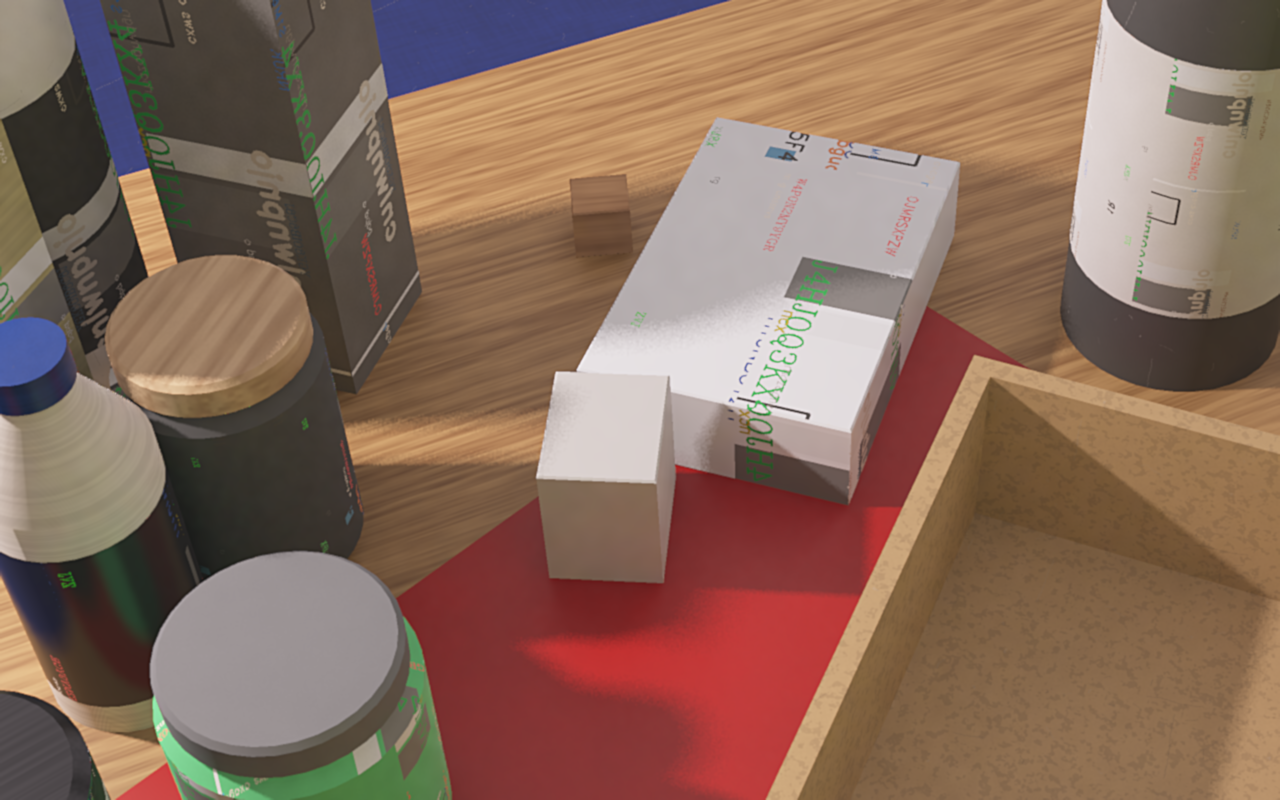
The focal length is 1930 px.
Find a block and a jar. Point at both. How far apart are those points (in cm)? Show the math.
Block: at (607, 477), depth: about 67.4 cm
Jar: at (239, 409), depth: about 64.3 cm
Offset in the image plane: about 12.4 cm
Depth offset = 67.4 - 64.3 = 3.1 cm
Straight-line distance = sqrt(offset in the image plane^2 + depth offset^2) = sqrt(12.4^2 + 3.1^2) = 12.8 cm
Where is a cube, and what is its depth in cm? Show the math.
Pixel: (601, 215)
Edges: (597, 176), (604, 254)
Span in the image = sqrt((604 - 597)^2 + (254 - 176)^2) = 78 px
Physical span: about 3.4 cm
Distance from the camera = focal length * physical span / span in the image = 1930 * 3.4 / 78 = 84.1 cm
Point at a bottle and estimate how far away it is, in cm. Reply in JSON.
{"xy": [85, 530], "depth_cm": 60.5}
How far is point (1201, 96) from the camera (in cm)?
66.8
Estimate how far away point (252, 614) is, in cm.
58.8
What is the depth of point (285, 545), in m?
0.690
